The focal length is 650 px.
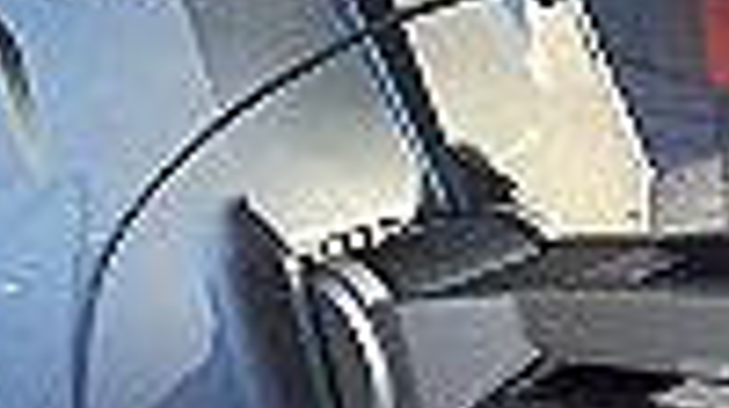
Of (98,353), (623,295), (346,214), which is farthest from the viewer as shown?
(346,214)

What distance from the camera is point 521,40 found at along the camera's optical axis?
65.2 cm

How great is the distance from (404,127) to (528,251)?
183 mm

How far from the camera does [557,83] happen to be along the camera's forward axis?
66.3 cm

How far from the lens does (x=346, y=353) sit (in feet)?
1.328

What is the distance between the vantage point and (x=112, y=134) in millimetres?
424

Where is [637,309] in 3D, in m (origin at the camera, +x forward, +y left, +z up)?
(0.290, -0.111, -0.044)

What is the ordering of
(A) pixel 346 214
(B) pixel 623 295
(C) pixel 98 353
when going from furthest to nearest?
(A) pixel 346 214
(C) pixel 98 353
(B) pixel 623 295

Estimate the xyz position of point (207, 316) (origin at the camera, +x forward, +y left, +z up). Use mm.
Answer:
(428, 105, -76)

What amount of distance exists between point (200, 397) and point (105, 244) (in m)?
0.117

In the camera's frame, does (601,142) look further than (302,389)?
Yes

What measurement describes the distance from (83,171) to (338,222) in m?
0.204

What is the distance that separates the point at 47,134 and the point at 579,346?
33.2 cm

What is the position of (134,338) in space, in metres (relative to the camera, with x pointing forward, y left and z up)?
(0.400, 0.146, -0.086)

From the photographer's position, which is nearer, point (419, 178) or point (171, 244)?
point (171, 244)

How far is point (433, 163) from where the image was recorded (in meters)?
0.582

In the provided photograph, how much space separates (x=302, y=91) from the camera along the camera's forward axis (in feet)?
1.795

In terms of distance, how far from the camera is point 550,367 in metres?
0.350

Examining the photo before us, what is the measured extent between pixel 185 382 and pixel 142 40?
0.795 feet

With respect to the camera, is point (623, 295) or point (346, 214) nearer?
point (623, 295)

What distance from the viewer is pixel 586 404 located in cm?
32.8

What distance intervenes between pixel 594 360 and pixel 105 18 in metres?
0.373

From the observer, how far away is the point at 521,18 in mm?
658
